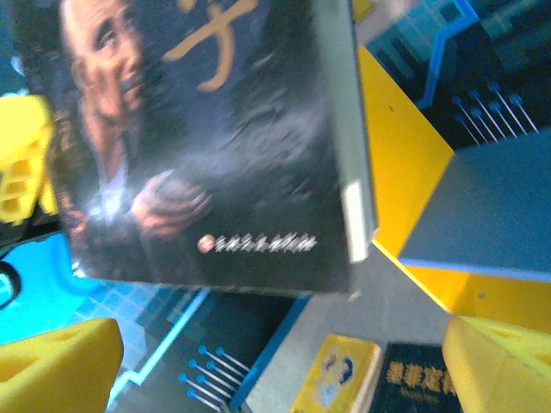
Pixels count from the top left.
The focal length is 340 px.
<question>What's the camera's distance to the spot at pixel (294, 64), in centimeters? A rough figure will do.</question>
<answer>9 cm.</answer>
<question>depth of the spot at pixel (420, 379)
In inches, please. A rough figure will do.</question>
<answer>18 in.</answer>
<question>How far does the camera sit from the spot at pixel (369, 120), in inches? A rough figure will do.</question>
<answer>18 in.</answer>
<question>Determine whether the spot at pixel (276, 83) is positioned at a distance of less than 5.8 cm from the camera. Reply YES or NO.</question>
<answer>NO.</answer>
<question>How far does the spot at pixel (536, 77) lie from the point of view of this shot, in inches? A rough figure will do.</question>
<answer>21 in.</answer>
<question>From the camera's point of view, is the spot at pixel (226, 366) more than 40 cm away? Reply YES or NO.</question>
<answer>YES.</answer>
